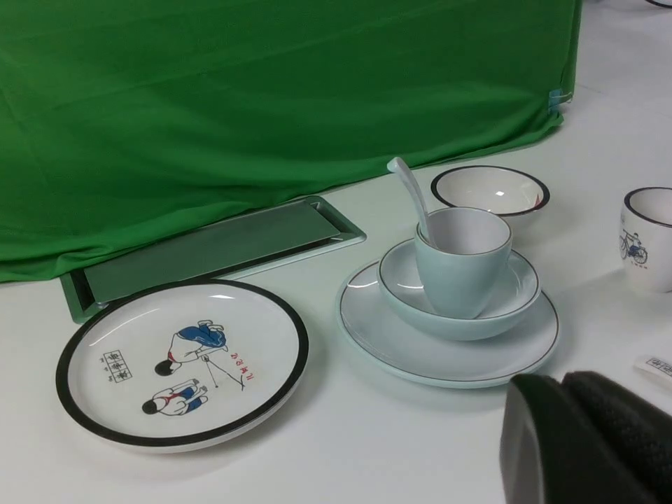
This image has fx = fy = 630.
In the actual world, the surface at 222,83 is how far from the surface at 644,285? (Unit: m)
Around 0.445 meters, point to point.
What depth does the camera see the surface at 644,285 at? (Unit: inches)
The surface at 644,285 sits about 22.8 inches away.
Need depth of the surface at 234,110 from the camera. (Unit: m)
Approximately 0.664 meters.
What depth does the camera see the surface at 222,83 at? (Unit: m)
Approximately 0.645 meters.
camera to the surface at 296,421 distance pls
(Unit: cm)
It's roughly 45.0 centimeters from the lens.
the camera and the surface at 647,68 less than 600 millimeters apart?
no
